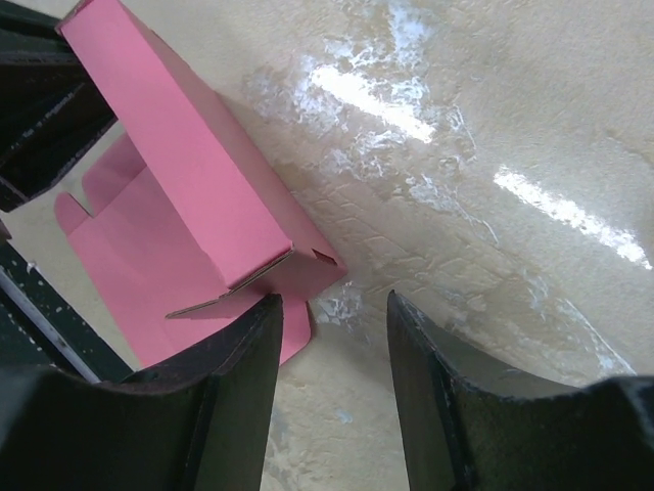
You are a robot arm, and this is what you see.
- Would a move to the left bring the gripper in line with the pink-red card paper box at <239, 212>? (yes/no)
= yes
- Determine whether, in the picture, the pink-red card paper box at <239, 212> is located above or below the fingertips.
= above
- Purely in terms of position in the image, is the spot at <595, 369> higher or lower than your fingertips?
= lower
